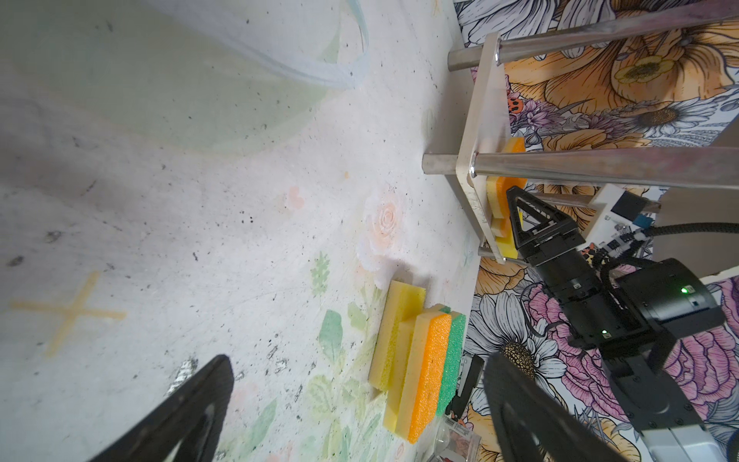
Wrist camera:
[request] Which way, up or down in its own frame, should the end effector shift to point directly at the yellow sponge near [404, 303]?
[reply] down
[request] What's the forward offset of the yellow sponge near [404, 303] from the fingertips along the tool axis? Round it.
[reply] 17 cm
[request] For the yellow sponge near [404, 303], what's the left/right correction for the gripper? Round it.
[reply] right 5 cm
